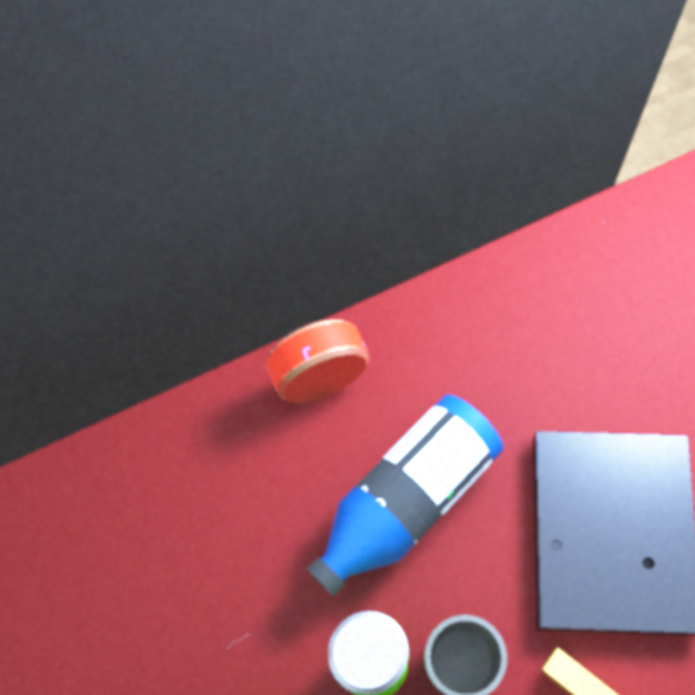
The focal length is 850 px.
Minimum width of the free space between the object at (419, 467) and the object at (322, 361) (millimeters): 69 mm
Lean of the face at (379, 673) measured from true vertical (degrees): 89°
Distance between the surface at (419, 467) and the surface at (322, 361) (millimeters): 118 mm
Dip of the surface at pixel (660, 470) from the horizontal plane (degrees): 0°
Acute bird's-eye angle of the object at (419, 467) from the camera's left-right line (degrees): 45°
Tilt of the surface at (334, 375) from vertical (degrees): 0°
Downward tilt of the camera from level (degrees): 65°
